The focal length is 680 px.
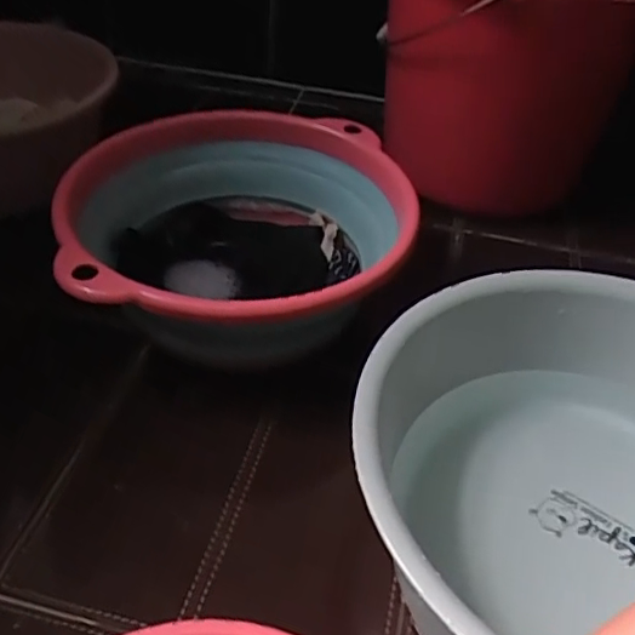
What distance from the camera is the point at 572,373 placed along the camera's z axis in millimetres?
640

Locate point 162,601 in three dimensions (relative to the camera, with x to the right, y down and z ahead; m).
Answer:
(-0.172, 0.315, 0.753)

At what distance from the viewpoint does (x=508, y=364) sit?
0.636 metres

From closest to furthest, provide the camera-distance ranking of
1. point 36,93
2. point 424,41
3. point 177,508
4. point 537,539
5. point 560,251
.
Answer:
point 537,539 → point 177,508 → point 424,41 → point 560,251 → point 36,93

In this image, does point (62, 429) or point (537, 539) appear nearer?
point (537, 539)

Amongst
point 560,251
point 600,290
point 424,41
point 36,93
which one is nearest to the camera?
point 600,290

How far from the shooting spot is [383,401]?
521 mm

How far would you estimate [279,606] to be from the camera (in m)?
0.720

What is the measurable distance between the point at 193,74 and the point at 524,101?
23.74 inches

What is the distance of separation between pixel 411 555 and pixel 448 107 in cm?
77.5

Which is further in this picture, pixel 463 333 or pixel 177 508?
pixel 177 508

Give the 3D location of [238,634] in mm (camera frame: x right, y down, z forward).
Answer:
(-46, 185, 396)

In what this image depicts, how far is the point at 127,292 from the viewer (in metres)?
0.563

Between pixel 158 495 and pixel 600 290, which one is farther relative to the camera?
pixel 158 495

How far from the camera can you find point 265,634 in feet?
1.302

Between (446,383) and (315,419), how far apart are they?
0.509ft

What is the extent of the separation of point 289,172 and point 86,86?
0.347m

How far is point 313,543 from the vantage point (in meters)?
0.728

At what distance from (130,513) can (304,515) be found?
194mm

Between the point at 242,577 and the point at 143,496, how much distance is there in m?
0.139

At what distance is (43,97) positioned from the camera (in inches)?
39.56

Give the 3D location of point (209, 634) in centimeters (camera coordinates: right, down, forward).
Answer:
(-6.3, 18.5, 39.6)

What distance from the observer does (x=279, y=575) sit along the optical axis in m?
0.725
